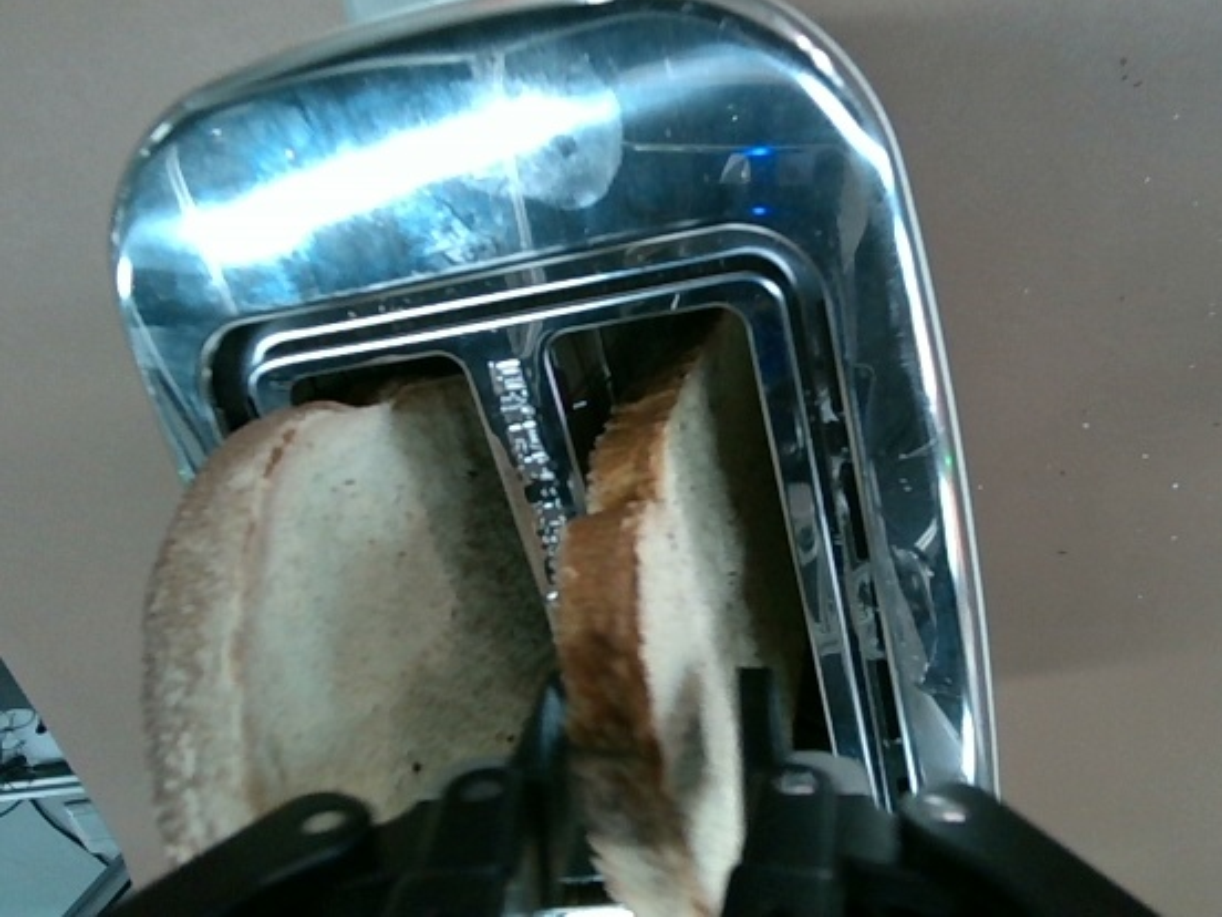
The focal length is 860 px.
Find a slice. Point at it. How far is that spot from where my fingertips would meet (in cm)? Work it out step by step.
Where the fingertips would meet: at (661, 719), depth ~ 16.4 cm
Slice: at (346, 634), depth ~ 14.7 cm
Forward = object depth - fingertip depth = 14.7 - 16.4 = -1.7 cm
Right of the fingertips ~ -5.3 cm
Down from the fingertips ~ -2.1 cm
Total distance = sqrt(forward**2 + right**2 + down**2) = sqrt((-1.7)**2 + (-5.3)**2 + (-2.1)**2) = 5.9 cm
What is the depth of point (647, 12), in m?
0.131
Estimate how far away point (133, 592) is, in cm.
41.9
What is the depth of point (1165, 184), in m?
0.303
